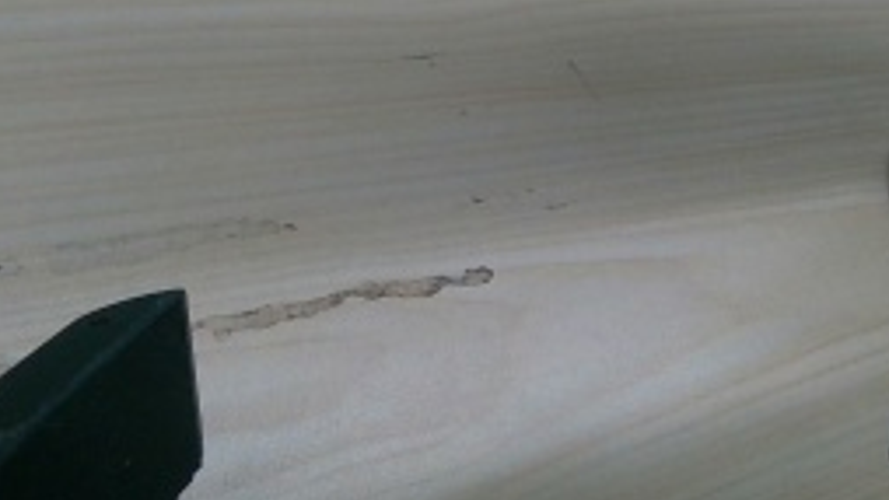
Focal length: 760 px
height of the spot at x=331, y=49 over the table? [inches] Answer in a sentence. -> It's 0.0 inches up.
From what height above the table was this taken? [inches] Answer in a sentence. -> It's 5.0 inches up.
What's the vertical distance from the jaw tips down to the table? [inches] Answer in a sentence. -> I'd estimate 1.5 inches.
